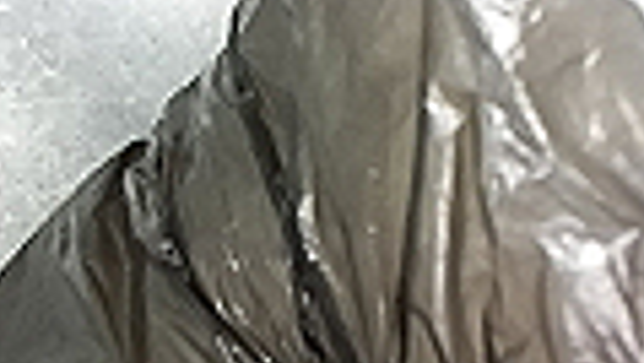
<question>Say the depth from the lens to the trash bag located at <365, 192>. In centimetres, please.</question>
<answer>12.1 centimetres</answer>
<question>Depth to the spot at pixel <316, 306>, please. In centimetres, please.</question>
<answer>12.5 centimetres</answer>
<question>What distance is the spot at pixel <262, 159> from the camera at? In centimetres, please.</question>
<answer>13.4 centimetres</answer>
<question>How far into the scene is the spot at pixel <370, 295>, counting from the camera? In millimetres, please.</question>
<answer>121 millimetres</answer>
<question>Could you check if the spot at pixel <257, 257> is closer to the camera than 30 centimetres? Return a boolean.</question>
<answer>True</answer>
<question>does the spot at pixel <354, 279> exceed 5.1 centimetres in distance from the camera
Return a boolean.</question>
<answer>True</answer>
